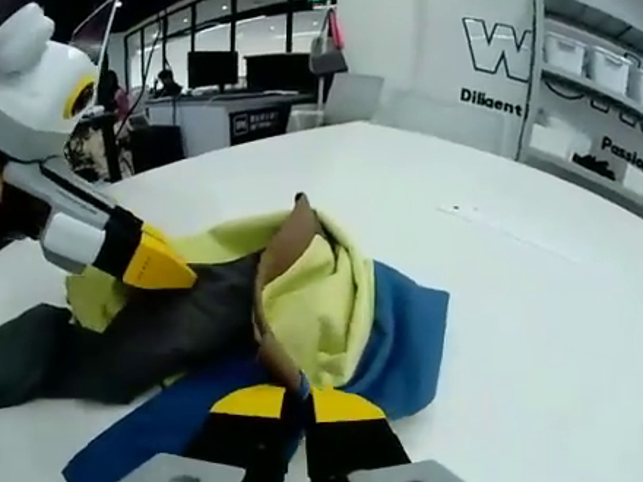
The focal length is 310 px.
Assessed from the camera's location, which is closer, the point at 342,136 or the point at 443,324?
the point at 443,324

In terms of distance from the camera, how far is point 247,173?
48.2 centimetres

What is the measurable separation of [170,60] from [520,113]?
5275 millimetres

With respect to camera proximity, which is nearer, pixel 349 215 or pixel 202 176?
pixel 349 215

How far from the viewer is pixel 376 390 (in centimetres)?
14.3

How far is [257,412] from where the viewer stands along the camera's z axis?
83 mm

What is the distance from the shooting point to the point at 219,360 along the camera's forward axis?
0.518 feet

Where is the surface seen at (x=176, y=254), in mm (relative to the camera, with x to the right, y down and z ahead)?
(-85, 8, 167)

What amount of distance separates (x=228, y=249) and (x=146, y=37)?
6647 mm

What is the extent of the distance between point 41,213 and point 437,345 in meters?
0.24

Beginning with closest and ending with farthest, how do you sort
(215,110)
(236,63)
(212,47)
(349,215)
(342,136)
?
1. (349,215)
2. (342,136)
3. (215,110)
4. (236,63)
5. (212,47)

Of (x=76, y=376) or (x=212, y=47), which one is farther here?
(x=212, y=47)

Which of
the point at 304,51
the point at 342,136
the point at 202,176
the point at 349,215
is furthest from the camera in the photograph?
the point at 304,51

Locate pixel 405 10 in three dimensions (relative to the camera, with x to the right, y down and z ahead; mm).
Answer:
(707, -1792, 1857)

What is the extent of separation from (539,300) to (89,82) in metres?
0.39

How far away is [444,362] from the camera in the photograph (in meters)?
0.18

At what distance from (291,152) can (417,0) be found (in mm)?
2262

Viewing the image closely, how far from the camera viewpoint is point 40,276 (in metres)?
0.21

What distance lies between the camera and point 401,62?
2.08 metres

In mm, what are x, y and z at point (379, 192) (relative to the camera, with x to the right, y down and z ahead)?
(84, -70, 437)

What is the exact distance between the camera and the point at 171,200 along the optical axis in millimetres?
375

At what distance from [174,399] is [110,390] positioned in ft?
0.14

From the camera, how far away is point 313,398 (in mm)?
92
